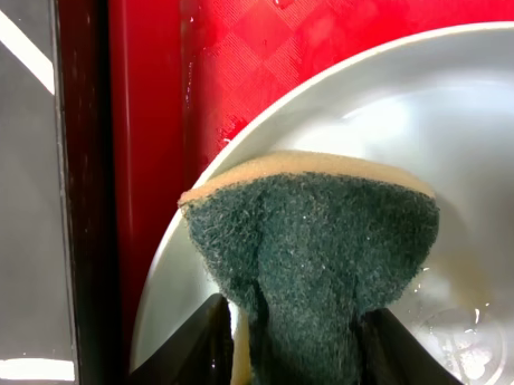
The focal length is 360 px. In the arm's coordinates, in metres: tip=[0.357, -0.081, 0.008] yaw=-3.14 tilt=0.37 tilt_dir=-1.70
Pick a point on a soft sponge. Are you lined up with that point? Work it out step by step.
Soft sponge: pixel (311, 240)
Going straight down, the gripper lands at: (290, 313)
Error right in the picture: about 0.004 m
Error up in the picture: about 0.022 m
Picture right, in the arm's axes = (cos(yaw), sin(yaw)) = (cos(-3.14), sin(-3.14)) = (-1.000, -0.002)
Picture up, in the arm's axes = (-sin(yaw), cos(yaw)) = (0.002, -1.000)
Move = error right * picture right + error up * picture up = 0.004 * (-1.000, -0.002) + 0.022 * (0.002, -1.000) = (-0.004, -0.022) m
Goal = tip + move = (0.357, -0.081) + (-0.004, -0.022) = (0.353, -0.103) m
Length of the move = sqrt((-0.004)^2 + (-0.022)^2) = 0.022 m
Lined up (within 0.02 m)? 0.022 >= 0.02, so no
